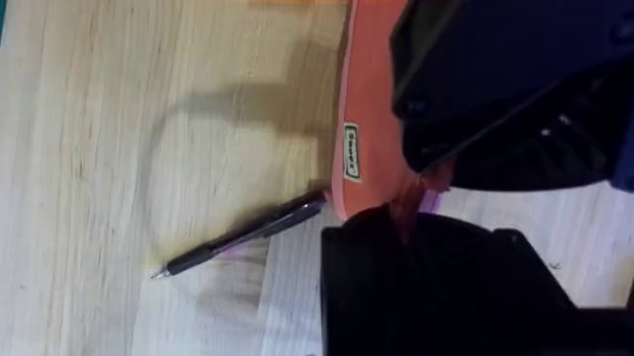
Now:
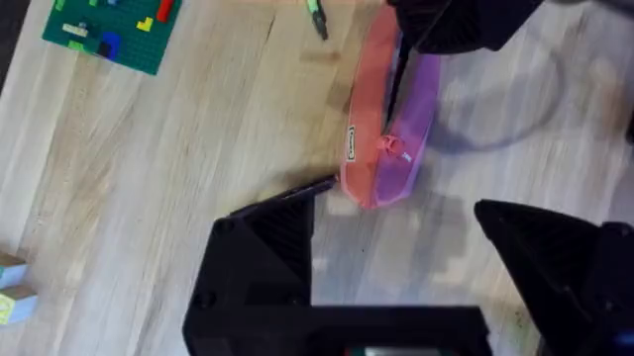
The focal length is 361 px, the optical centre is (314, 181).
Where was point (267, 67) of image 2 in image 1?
[196, 24]
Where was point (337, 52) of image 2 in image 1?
out of view
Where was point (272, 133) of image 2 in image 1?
[217, 134]
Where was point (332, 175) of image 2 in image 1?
[318, 194]
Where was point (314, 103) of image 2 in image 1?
[279, 82]
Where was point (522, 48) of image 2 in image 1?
out of view
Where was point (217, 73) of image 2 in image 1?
[109, 38]
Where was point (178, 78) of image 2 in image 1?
[42, 49]
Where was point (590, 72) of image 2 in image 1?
out of view
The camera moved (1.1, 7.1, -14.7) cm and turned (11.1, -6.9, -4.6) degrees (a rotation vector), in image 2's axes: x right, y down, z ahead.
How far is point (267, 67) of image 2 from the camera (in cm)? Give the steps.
Match in image 1: (196, 24)
Lens distortion: small
Corrected for the turn = (196, 24) rotated by (-11.1, 6.9, 4.6) degrees = (257, 98)
Parallax in y = 98 - 67 = 31 px
Pixels from centre = 98 - 181 = -83 px
Depth = (focal length * move down - pixels from centre * move ahead) / parallax = (361 * 7.1 - (-83) * (-14.7)) / 31 = (2563.1 - 1220.1) / 31 = 1343 / 31 = 43.3 cm
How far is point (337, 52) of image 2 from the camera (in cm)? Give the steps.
Match in image 1: out of view, so can't triangulate
Estimated depth ≈ 42.2 cm
